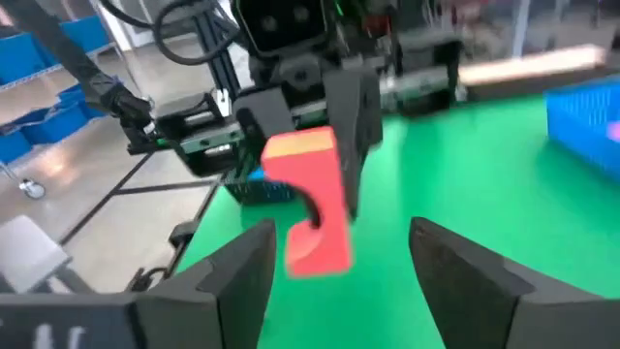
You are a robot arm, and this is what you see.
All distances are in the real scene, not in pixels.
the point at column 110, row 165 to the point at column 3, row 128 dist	2.7ft
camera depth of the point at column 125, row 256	5.4ft
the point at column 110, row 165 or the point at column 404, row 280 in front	the point at column 404, row 280
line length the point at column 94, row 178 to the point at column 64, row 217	1.6ft
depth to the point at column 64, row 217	6.9ft
